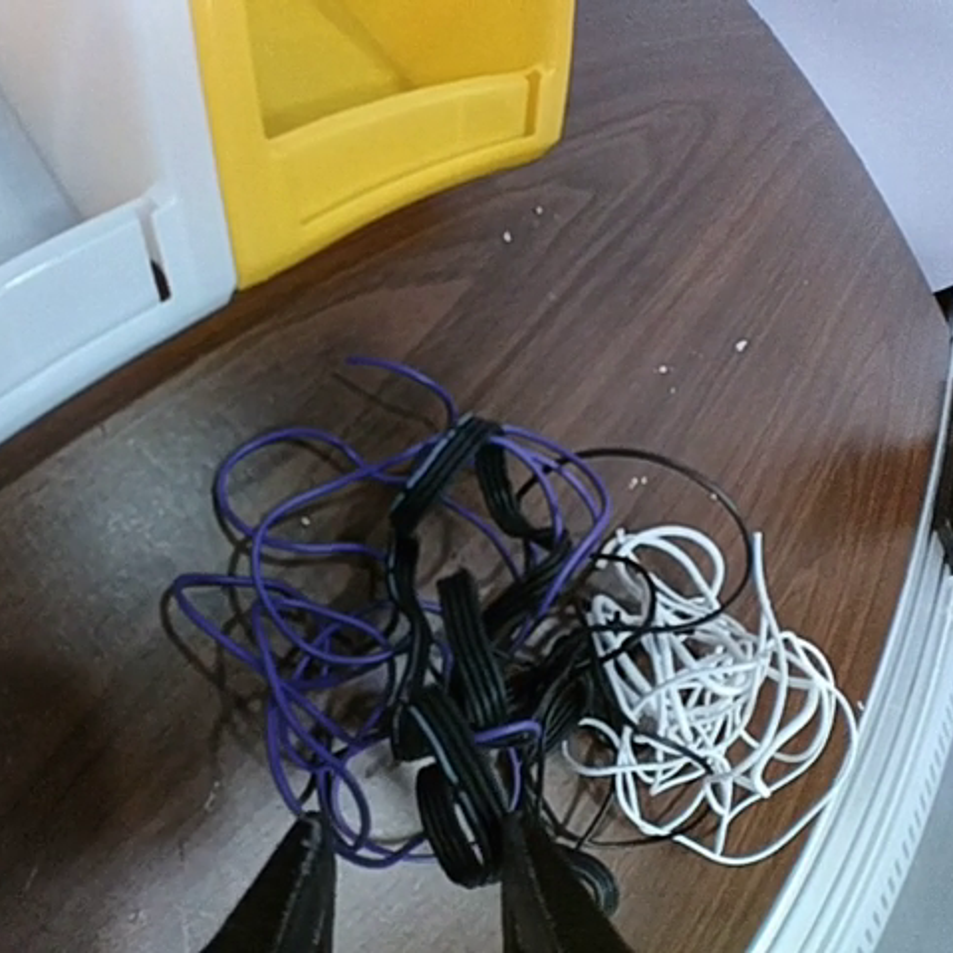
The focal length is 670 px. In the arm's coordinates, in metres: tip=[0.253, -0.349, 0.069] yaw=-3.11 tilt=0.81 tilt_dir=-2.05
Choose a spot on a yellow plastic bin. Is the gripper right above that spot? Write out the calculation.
Yellow plastic bin: pixel (441, 100)
Spot straight below the gripper: (309, 785)
Error right in the image ≈ 0.009 m
Error up in the image ≈ 0.158 m
Image right, in the arm's axes = (cos(yaw), sin(yaw)) = (cos(-3.11), sin(-3.11)) = (-1.000, -0.032)
Image up, in the arm's axes = (-sin(yaw), cos(yaw)) = (0.032, -1.000)
Move = error right · image right + error up · image up = 0.009 · (-1.000, -0.032) + 0.158 · (0.032, -1.000) = (-0.004, -0.158) m
Goal = tip + move = (0.253, -0.349) + (-0.004, -0.158) = (0.249, -0.507) m
Distance to move = √((-0.004)² + (-0.158)²) = 0.158 m
Lined up (within 0.02 m)? 0.158 ≥ 0.02, so no
